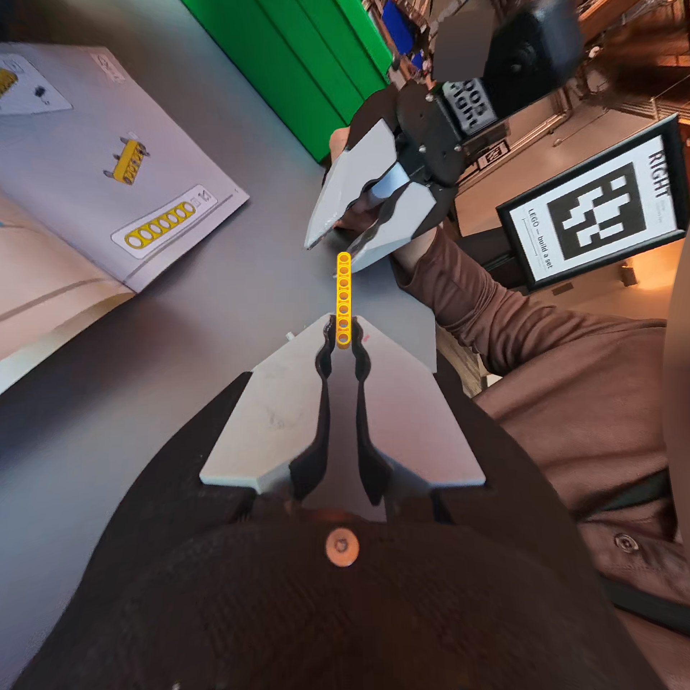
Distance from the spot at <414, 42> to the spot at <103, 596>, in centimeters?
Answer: Roughly 299.2 cm.
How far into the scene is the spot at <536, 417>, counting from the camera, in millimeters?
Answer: Roughly 303 mm.
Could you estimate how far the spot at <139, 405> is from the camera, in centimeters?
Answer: Roughly 11.4 cm.
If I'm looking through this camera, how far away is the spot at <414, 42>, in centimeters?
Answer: Roughly 203.9 cm.
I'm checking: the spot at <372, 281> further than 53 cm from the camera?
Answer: No.
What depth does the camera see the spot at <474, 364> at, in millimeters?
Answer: Roughly 1081 mm.
